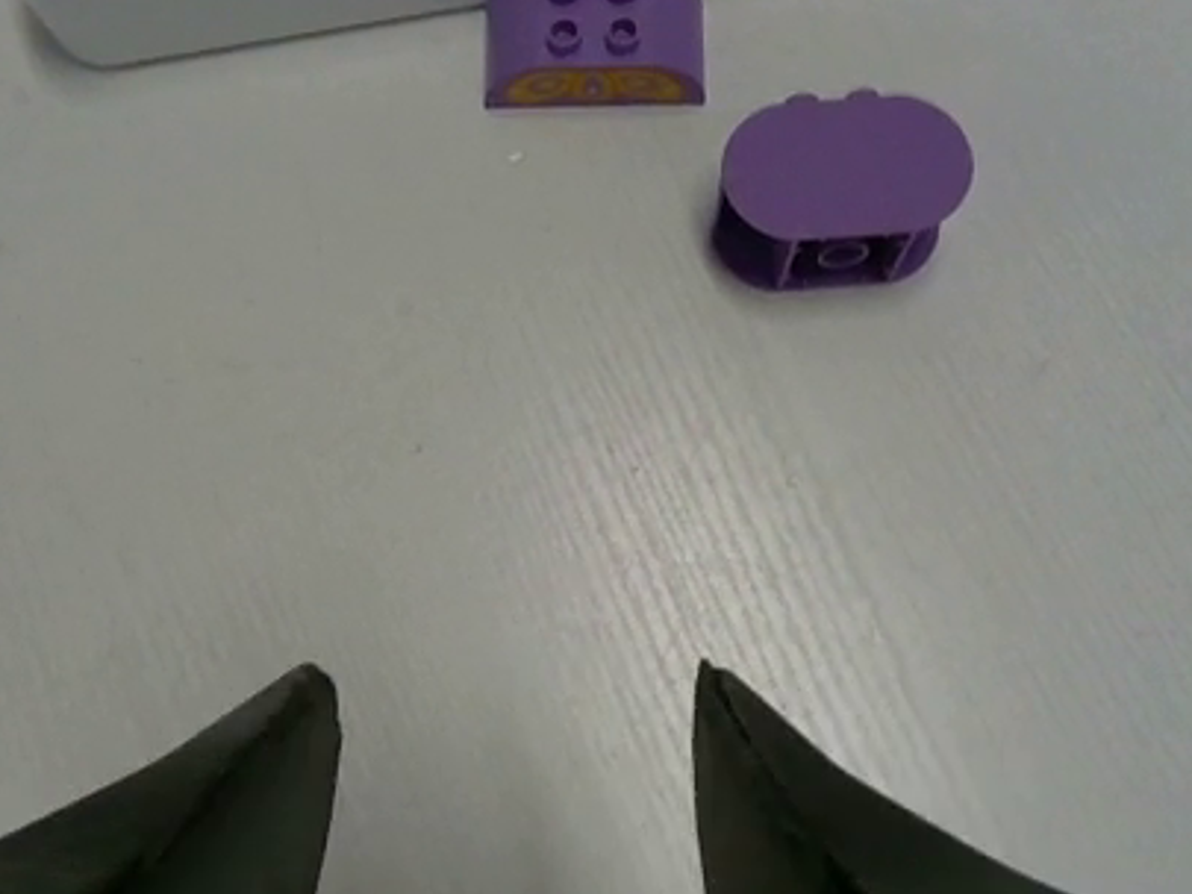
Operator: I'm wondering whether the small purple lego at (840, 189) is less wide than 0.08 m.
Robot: Yes
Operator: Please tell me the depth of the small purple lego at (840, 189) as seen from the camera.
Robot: It's about 28.9 cm away.
